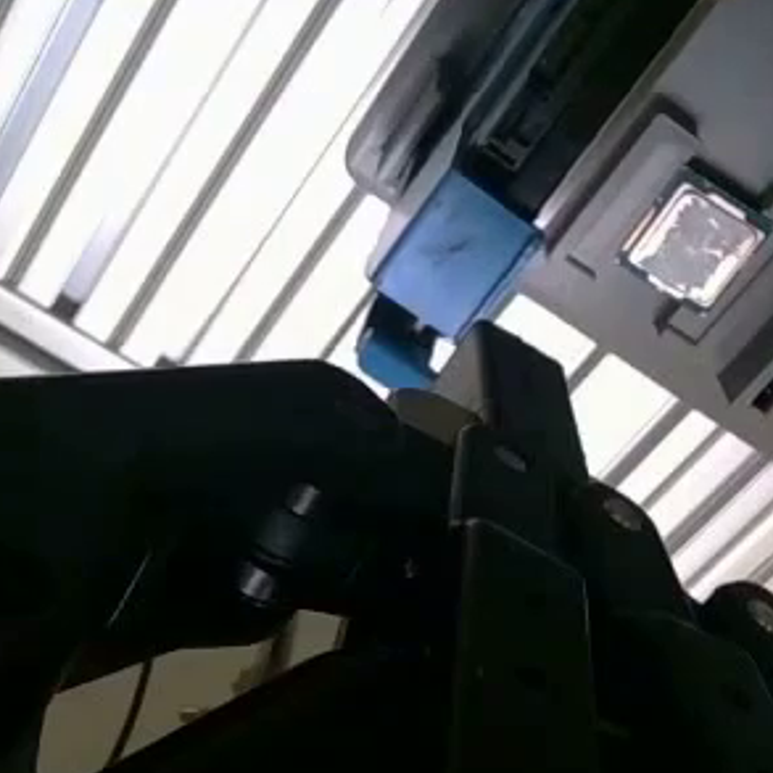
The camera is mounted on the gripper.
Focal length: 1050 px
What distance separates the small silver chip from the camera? 32.7 centimetres.
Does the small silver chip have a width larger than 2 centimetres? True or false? True.
